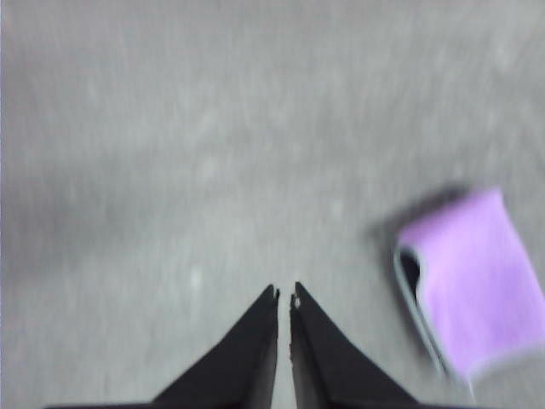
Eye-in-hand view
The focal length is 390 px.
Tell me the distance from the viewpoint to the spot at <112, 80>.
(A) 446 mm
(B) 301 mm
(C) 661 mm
B
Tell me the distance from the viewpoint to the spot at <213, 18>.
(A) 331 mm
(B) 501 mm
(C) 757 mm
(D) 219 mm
A
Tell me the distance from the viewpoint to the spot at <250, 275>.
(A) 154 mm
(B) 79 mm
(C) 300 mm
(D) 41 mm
C
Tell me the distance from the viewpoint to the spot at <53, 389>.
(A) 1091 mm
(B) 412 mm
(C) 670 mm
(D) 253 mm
D
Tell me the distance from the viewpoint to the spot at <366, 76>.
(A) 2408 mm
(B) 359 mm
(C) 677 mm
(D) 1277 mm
B
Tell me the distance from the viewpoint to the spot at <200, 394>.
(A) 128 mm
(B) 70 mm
B
